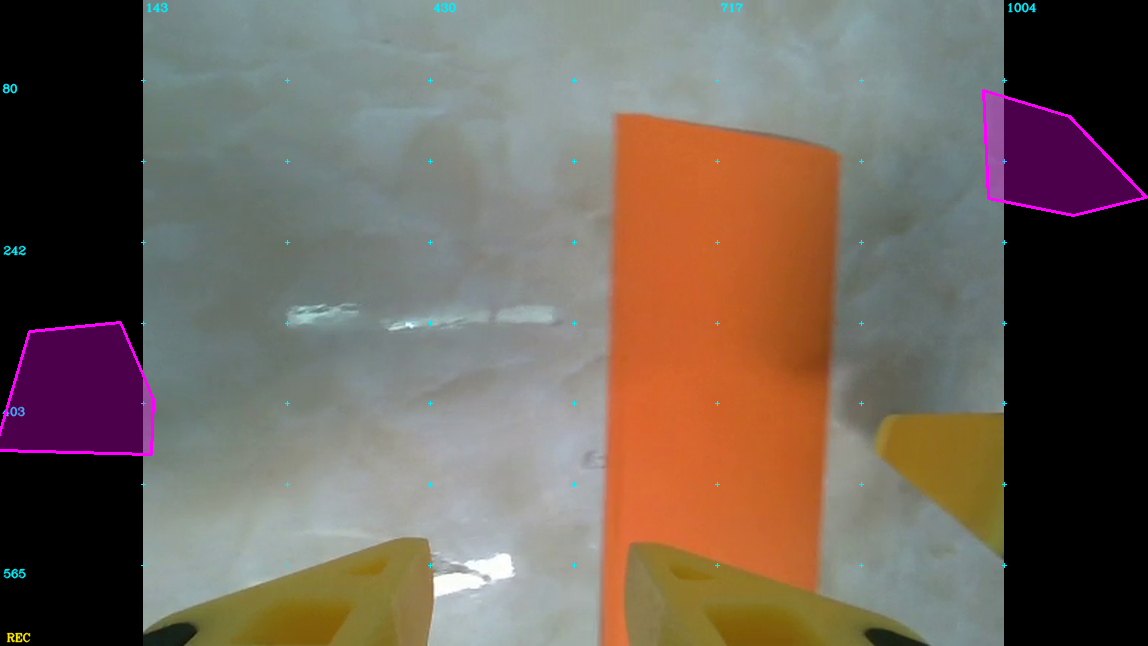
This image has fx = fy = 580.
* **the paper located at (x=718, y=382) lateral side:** right
